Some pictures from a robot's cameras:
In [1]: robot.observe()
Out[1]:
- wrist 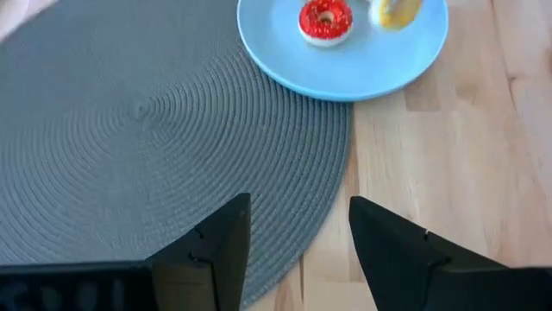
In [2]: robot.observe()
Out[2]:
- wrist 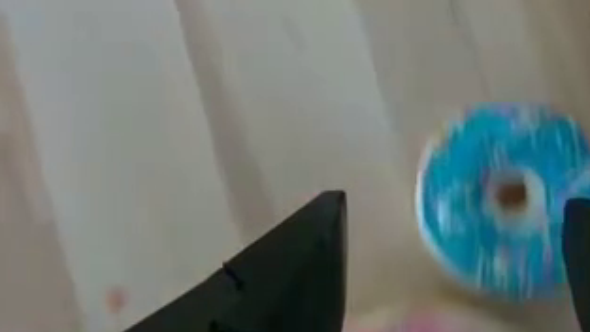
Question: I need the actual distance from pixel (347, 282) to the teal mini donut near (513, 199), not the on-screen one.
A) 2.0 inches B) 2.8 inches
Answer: A

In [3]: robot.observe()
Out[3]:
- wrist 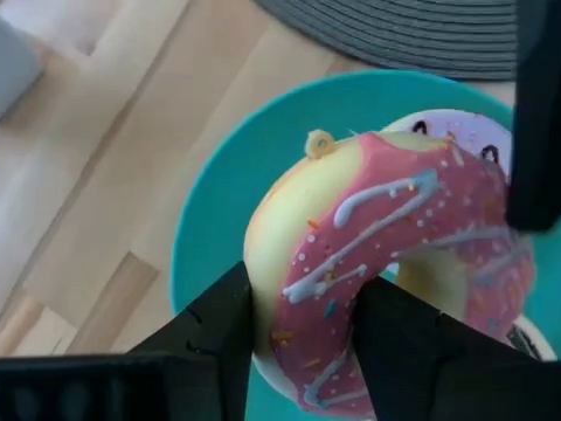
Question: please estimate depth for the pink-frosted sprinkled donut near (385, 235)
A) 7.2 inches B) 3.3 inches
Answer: B

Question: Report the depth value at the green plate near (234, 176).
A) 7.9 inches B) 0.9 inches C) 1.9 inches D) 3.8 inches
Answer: A

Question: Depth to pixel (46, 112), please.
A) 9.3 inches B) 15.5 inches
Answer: A

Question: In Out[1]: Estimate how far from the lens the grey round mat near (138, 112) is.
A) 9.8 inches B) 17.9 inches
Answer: A

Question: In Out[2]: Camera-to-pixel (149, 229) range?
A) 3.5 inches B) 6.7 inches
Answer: B

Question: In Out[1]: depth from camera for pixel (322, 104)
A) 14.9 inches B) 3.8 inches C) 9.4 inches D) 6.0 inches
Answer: C

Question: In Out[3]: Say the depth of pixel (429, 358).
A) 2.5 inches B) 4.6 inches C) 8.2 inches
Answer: A

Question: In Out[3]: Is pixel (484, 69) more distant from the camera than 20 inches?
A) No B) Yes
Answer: A

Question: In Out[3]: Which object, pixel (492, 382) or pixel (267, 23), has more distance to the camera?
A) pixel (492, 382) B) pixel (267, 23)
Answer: B

